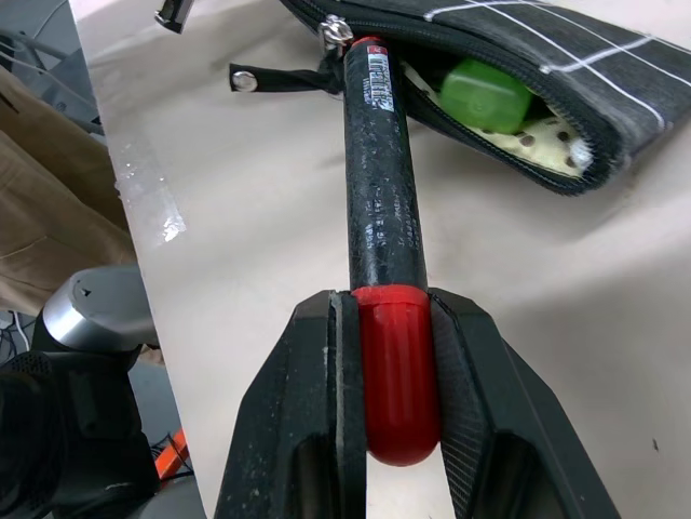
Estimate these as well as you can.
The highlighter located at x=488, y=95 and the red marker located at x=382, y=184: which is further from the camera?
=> The highlighter.
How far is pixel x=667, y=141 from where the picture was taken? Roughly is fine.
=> 7 inches.
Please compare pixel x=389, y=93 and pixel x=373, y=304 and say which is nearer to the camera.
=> Pixel x=373, y=304.
